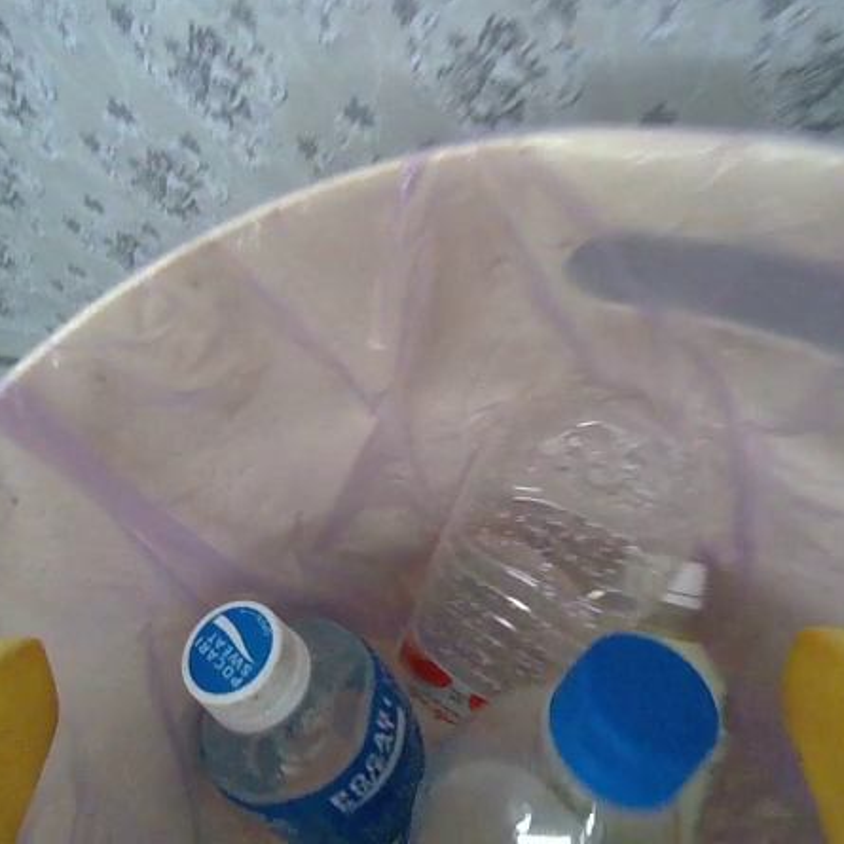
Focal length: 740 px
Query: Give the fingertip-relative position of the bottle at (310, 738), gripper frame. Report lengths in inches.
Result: You'd move 1.2 inches left, 4.4 inches down and 3.2 inches forward.
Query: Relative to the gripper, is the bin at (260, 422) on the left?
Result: Yes.
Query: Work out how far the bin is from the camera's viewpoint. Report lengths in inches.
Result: The bin sits about 7.7 inches away.
